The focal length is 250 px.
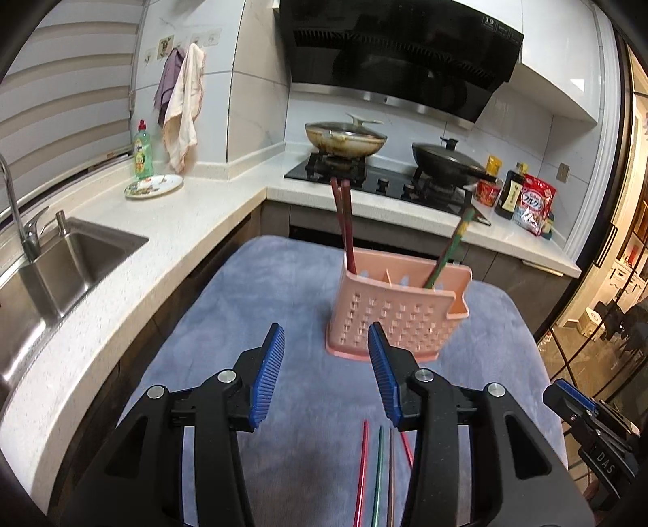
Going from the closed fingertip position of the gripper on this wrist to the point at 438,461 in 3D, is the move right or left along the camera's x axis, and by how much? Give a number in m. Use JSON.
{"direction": "right", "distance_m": 0.027}

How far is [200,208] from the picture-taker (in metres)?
0.54

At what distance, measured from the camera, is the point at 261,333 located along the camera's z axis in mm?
352

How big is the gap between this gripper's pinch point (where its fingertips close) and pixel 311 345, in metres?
0.23

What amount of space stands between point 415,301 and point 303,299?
0.685 ft

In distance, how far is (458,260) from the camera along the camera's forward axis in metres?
0.75

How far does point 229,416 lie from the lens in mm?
60

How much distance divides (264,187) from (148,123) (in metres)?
0.53

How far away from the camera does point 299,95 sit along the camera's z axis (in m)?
1.02

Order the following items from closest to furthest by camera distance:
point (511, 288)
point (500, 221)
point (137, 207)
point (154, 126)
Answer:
point (137, 207)
point (154, 126)
point (511, 288)
point (500, 221)

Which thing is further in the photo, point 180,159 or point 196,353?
point 180,159

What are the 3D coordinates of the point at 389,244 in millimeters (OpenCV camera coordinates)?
(200, -58, 757)

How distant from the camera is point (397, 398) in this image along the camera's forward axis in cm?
6.8

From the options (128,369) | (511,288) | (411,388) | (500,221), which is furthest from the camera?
(500,221)

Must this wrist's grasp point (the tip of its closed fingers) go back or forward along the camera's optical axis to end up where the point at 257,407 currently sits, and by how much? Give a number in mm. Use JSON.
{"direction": "back", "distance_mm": 62}

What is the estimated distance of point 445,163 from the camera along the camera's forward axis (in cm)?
74.3

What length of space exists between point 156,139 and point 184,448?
90.4cm

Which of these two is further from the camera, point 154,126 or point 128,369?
point 154,126

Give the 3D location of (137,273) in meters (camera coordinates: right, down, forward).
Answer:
(-0.305, 0.017, 0.322)

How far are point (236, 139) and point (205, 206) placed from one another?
299mm

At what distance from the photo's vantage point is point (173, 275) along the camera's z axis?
1.166ft

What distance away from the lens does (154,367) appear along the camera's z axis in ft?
0.85

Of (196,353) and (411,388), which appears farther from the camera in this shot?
(196,353)

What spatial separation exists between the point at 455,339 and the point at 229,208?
0.56 meters

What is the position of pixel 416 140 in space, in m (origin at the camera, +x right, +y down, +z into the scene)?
(0.445, -0.598, 1.054)

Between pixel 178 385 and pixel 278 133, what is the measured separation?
1123 millimetres

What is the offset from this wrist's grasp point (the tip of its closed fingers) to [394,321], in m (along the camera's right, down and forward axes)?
(0.086, 0.037, 0.164)
